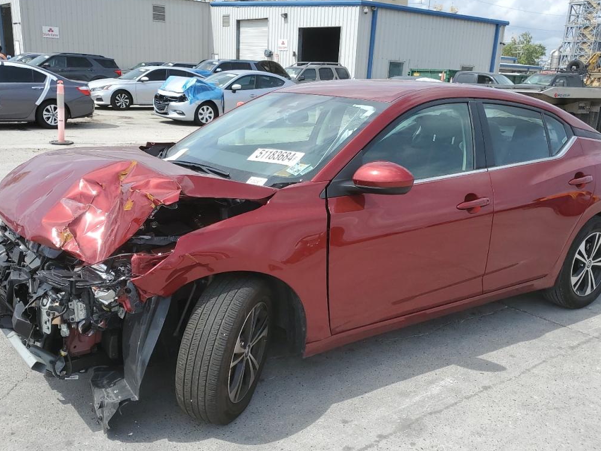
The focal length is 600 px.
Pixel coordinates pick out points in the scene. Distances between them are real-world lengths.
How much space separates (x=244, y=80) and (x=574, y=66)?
487 inches

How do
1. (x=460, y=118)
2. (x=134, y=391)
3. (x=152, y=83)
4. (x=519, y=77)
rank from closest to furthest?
(x=134, y=391), (x=460, y=118), (x=152, y=83), (x=519, y=77)

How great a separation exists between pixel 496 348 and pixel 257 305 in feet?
6.39

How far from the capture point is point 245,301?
9.45 feet

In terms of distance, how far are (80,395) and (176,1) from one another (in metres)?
34.5

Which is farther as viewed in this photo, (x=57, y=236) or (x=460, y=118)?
(x=460, y=118)

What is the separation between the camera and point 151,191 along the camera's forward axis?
279 cm

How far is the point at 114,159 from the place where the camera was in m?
3.37

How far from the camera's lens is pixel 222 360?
2808mm

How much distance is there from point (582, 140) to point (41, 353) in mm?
4028

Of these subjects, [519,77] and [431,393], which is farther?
[519,77]

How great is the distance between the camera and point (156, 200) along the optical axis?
9.02ft

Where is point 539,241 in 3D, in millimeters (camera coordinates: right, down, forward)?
(1672, 114, 4242)

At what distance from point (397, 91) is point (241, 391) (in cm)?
201

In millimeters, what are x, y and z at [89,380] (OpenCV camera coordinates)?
(-1174, 863, 3339)

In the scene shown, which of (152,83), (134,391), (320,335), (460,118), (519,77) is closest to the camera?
(134,391)

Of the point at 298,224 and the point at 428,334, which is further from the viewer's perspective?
the point at 428,334

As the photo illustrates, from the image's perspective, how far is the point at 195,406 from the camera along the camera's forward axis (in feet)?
9.42

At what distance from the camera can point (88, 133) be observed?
14197mm

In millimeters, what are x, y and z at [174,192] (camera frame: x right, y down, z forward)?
(-581, -152, 2784)

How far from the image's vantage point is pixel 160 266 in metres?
2.65

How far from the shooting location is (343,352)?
12.9 ft

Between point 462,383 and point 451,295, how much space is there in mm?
554
